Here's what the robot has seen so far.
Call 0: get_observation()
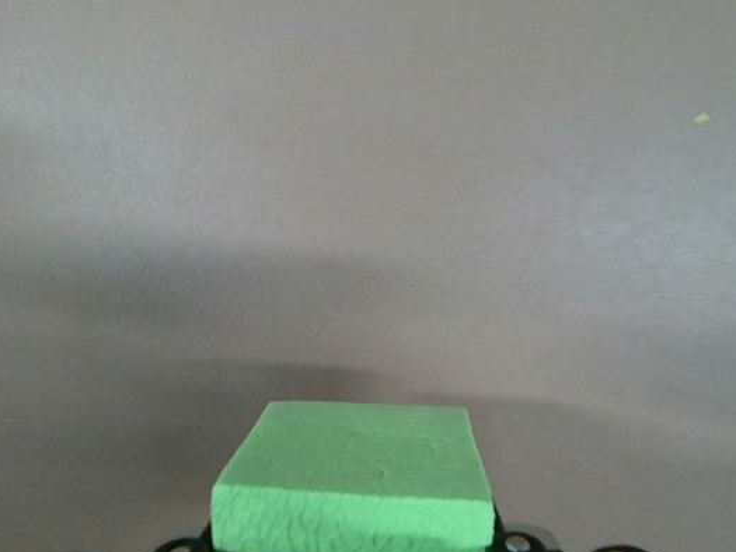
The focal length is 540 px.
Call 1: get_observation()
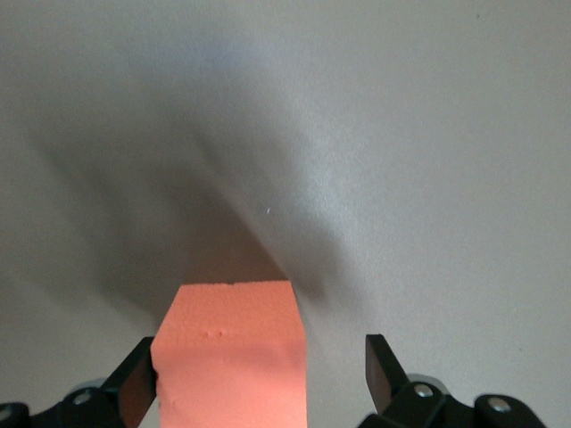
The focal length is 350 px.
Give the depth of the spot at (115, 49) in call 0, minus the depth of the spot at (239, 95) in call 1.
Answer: 8 centimetres
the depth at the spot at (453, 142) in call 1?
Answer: around 18 centimetres
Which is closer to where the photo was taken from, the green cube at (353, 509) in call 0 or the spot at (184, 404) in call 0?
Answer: the green cube at (353, 509) in call 0
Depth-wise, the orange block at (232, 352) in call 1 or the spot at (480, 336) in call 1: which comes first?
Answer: the orange block at (232, 352) in call 1
